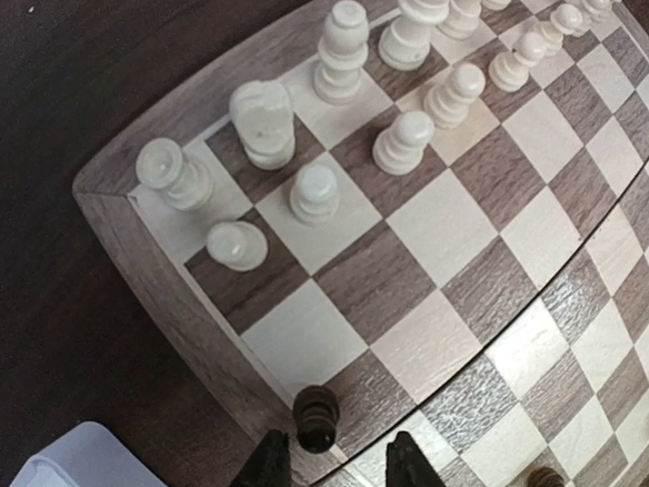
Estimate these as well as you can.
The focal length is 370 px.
Operator: Depth estimate for pixel (80, 46), please.
Robot: 15 cm
Operator: Depth estimate for pixel (499, 448), please.
Robot: 12 cm
Operator: Depth estimate for pixel (136, 86), please.
Robot: 15 cm
